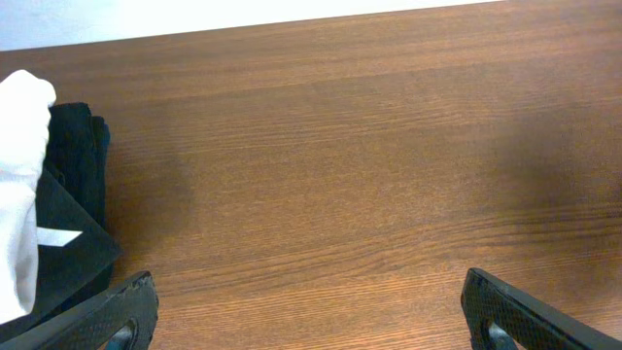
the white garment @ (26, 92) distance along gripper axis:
22.7 cm
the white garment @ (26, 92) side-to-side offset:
26.9 cm to the left
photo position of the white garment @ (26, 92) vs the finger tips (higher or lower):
higher
